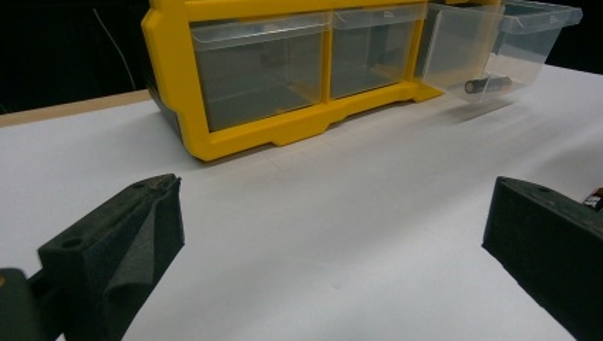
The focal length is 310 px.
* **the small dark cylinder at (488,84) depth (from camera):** 30.5 cm
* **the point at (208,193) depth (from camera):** 22.5 cm
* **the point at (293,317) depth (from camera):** 14.6 cm
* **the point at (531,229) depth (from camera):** 7.3 cm
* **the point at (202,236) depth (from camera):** 19.0 cm
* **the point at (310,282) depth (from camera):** 16.4 cm
